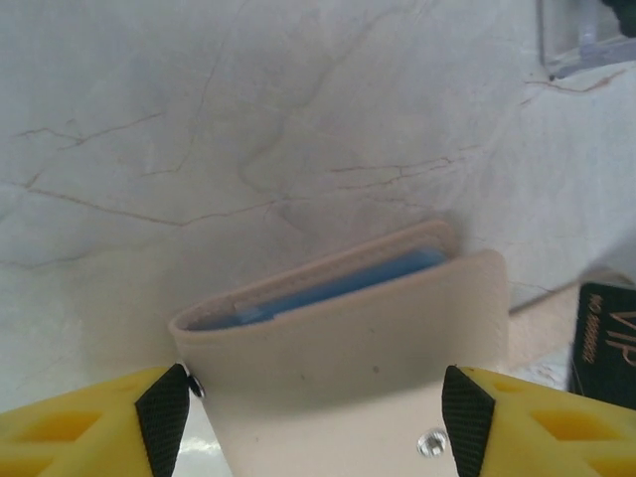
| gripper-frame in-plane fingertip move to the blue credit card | right 0.6 centimeters, up 1.8 centimeters |
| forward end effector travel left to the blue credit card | 1.7 centimeters |
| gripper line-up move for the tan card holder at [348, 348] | right 0.8 centimeters, up 0.6 centimeters |
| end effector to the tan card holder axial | 0.7 centimeters |
